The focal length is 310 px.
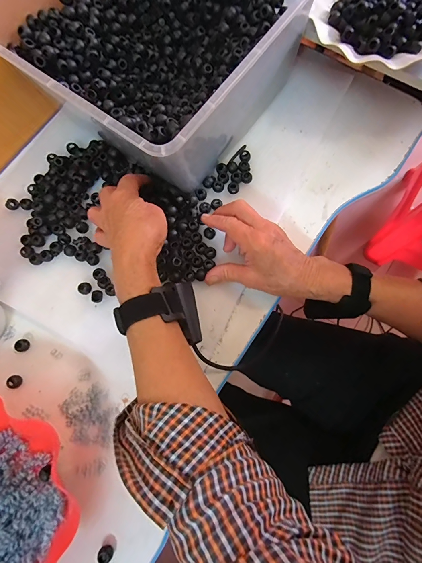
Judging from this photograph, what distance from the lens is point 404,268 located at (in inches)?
35.32

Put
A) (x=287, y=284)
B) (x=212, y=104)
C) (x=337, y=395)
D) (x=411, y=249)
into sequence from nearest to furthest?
(x=212, y=104) → (x=287, y=284) → (x=337, y=395) → (x=411, y=249)

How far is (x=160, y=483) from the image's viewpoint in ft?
0.721

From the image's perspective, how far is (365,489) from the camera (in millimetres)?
366

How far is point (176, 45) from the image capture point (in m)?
0.435

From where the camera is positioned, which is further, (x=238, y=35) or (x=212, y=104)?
(x=238, y=35)

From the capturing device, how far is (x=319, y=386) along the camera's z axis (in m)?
0.444

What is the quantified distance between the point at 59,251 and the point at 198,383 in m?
0.274

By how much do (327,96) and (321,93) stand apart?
0.41 inches

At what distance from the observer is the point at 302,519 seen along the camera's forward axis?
224 mm

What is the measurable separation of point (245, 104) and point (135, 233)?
10.48 inches

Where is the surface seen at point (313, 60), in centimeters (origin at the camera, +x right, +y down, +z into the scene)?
(16.3, -34.4, 45.1)

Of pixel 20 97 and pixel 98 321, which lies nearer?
pixel 98 321

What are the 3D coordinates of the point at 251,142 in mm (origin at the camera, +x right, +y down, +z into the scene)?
(61, -196, 422)

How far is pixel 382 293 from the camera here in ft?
1.058

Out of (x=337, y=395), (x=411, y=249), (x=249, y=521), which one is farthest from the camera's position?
(x=411, y=249)

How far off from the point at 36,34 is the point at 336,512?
71.5cm

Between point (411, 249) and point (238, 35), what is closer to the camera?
point (238, 35)

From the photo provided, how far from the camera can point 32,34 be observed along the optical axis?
39.1 cm

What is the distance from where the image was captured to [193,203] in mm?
396

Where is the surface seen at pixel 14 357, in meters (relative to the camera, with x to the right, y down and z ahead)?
(-0.243, 0.096, 0.418)

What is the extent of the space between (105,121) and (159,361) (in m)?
0.227

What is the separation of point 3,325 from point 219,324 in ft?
0.912
